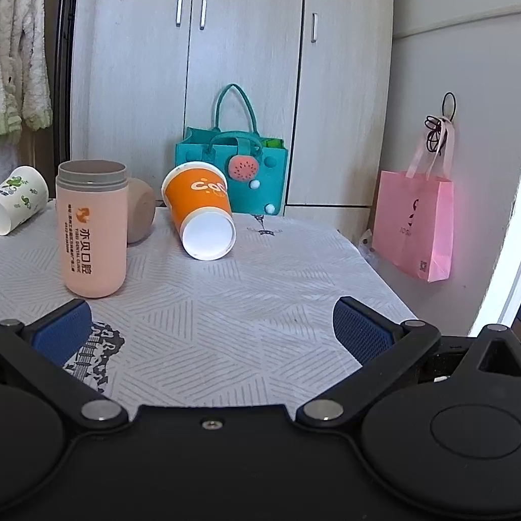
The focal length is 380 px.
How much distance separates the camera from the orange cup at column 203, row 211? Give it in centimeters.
About 40 cm.

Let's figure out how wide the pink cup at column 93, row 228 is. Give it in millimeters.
About 58 mm.

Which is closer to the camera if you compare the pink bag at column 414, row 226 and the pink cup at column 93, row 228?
The pink cup.

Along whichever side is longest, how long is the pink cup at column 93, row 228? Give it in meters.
About 0.12 m.

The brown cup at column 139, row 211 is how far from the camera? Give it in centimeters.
About 42 cm.

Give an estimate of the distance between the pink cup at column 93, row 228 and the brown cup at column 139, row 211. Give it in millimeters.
About 130 mm.

